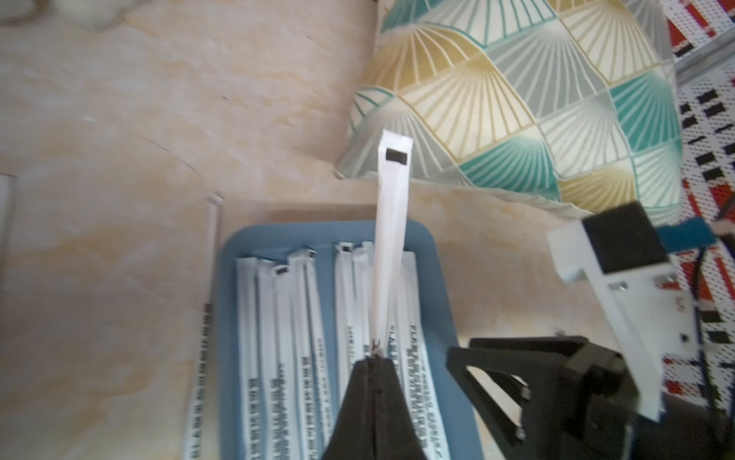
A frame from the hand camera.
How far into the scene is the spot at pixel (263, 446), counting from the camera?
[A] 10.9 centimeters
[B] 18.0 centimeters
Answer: B
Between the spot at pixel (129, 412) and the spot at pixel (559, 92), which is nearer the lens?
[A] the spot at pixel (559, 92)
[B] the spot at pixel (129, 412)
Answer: B
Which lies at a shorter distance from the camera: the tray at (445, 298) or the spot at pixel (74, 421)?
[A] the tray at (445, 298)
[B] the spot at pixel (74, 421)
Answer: B
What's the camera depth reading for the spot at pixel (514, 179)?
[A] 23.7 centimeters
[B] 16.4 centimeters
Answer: A
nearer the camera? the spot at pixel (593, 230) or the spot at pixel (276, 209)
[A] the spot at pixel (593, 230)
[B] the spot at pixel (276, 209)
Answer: A
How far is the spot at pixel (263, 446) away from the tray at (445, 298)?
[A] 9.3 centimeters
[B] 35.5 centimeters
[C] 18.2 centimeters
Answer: C
